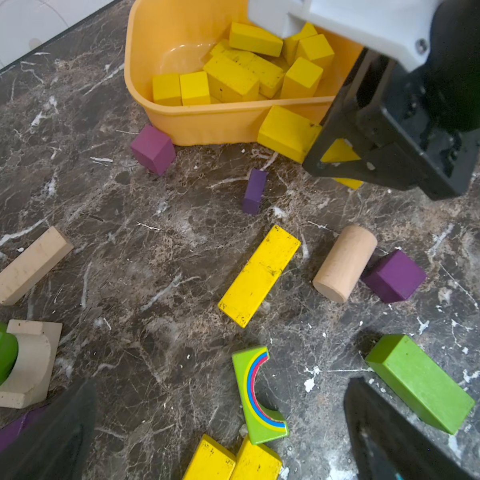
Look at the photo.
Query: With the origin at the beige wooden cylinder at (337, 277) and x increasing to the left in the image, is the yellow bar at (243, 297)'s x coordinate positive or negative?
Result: positive
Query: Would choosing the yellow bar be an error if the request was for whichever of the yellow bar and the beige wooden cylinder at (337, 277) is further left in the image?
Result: no
